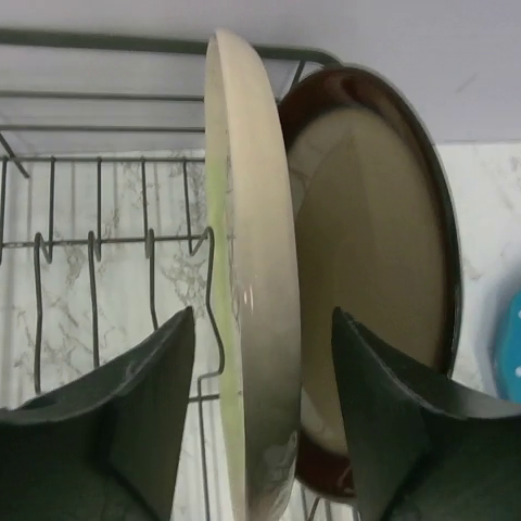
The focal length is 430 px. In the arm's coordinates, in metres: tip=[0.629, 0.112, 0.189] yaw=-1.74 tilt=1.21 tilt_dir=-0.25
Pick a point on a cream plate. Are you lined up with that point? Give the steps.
Cream plate: pixel (254, 217)
Where the gripper would land, going straight down: (262, 320)
Gap right in the image ≈ -0.011 m
Gap up in the image ≈ 0.016 m
Image right, in the arm's axes = (cos(yaw), sin(yaw)) = (cos(-1.74), sin(-1.74)) = (-0.168, -0.986)
Image up, in the arm's axes = (-sin(yaw), cos(yaw)) = (0.986, -0.168)
Move = gap right × image right + gap up × image up = -0.011 × (-0.168, -0.986) + 0.016 × (0.986, -0.168) = (0.018, 0.008) m
Target = tip + move = (0.629, 0.112) + (0.018, 0.008) = (0.647, 0.120) m
Length of the move = √(0.018² + 0.008²) = 0.01970 m
Lined up (within 0.02 m)? 0.01970 < 0.02, so yes
